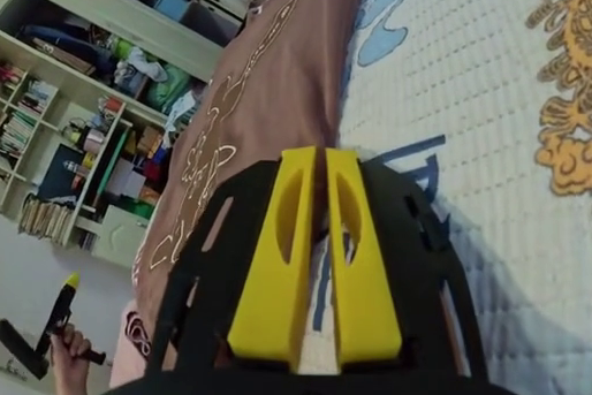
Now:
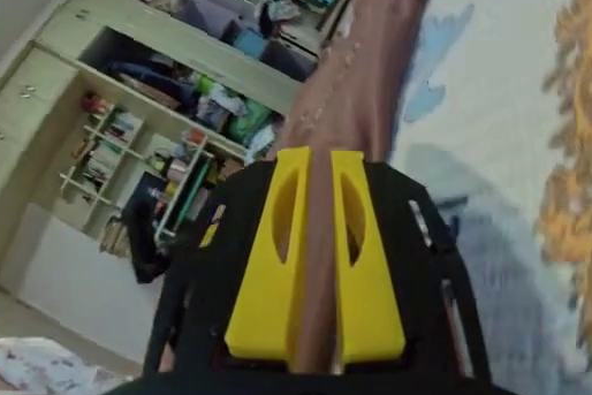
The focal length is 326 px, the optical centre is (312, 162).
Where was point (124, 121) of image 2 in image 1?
[38, 90]
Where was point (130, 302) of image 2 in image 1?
[54, 280]
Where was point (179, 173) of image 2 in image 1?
[96, 144]
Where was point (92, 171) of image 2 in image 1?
[6, 146]
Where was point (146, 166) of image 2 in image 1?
[62, 138]
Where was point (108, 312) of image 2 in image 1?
[34, 293]
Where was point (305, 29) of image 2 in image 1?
out of view
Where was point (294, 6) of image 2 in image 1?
out of view
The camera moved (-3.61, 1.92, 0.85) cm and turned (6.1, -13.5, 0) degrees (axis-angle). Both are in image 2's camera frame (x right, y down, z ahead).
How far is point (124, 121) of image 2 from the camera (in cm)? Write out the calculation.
Match in image 1: (38, 90)
Lens distortion: too large to triangulate
Depth by eye ~ 336.7 cm
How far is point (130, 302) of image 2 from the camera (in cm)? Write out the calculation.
Match in image 1: (54, 280)
Lens distortion: too large to triangulate
Depth by eye ~ 299.4 cm
